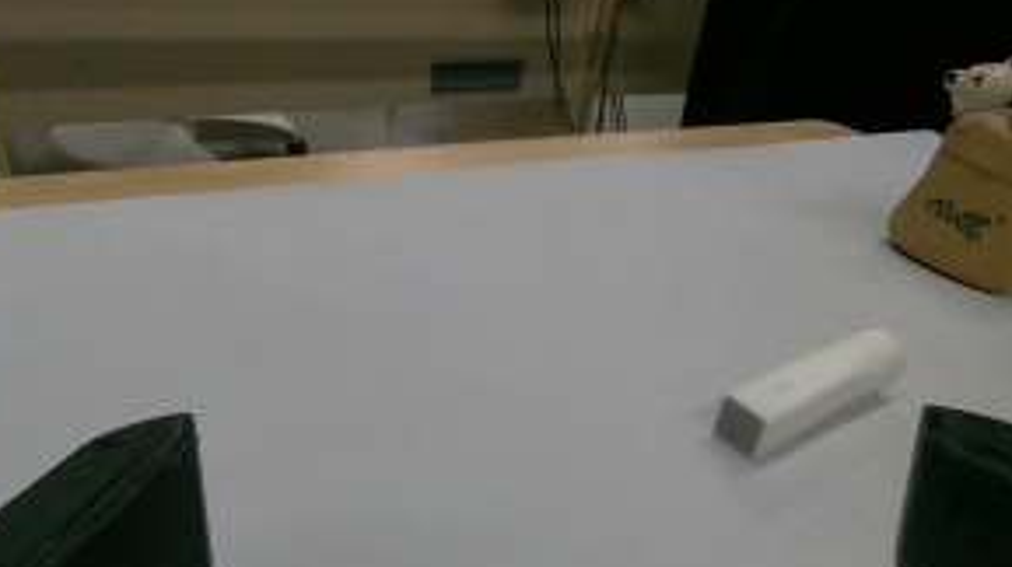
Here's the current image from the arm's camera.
- the tube range from camera: 0.27 m
